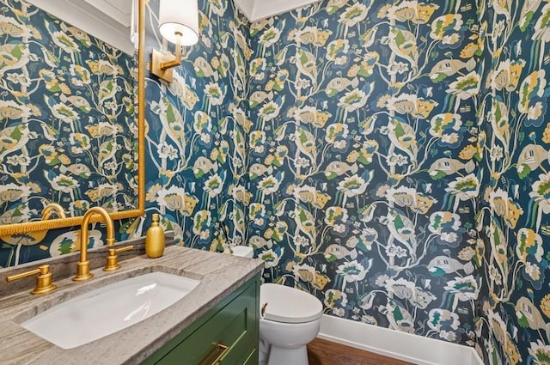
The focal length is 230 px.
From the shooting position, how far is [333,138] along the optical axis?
170cm

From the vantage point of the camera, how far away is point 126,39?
40.0 inches

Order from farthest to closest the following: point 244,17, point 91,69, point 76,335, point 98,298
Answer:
point 244,17
point 91,69
point 98,298
point 76,335

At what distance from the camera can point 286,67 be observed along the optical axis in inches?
72.6

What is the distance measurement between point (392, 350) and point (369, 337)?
15 centimetres

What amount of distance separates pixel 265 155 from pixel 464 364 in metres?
1.86

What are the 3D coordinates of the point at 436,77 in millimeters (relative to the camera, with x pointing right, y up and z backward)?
(1010, 657, -1471)

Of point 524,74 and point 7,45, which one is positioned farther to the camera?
point 524,74

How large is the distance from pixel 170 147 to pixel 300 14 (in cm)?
143

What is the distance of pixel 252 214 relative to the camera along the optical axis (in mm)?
1957

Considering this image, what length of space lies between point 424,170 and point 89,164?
177cm

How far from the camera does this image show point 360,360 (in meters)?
1.53

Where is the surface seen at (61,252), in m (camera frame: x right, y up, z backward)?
(-0.74, -0.24, -0.81)

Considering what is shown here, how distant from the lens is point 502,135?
43.8 inches

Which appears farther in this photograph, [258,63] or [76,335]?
[258,63]

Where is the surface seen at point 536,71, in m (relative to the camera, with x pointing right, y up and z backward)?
(0.96, 0.41, -0.86)

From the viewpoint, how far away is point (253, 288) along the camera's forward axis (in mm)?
901

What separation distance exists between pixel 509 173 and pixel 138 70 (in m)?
1.73

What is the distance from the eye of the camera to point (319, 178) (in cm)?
174

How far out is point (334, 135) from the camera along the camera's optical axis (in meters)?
1.70

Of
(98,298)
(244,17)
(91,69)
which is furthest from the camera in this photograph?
(244,17)

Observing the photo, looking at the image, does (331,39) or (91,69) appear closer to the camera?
(91,69)

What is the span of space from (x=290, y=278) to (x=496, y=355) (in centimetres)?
119
